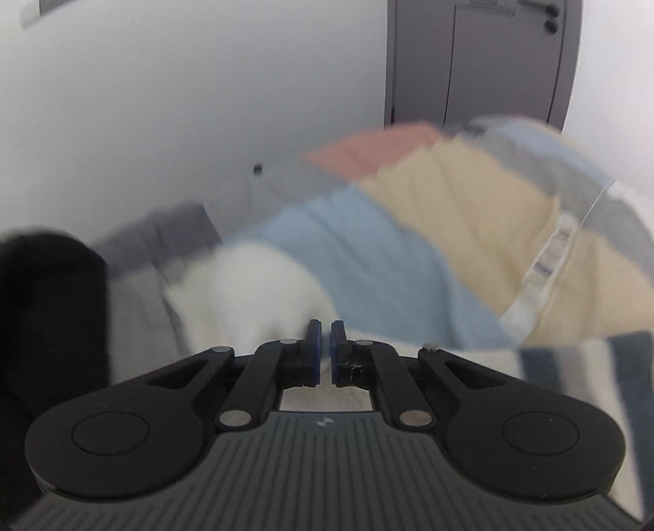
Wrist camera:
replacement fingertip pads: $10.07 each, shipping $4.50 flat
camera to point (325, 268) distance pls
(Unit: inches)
10.3 in
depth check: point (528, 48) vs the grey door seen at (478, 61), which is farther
the grey door seen at (478, 61)
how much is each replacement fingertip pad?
Each replacement fingertip pad costs $10.07.
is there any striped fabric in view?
Yes, on the right side.
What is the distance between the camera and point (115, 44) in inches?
26.1 in
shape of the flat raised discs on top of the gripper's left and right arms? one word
Round
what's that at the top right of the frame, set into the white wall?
It's a grey door with a dark handle.
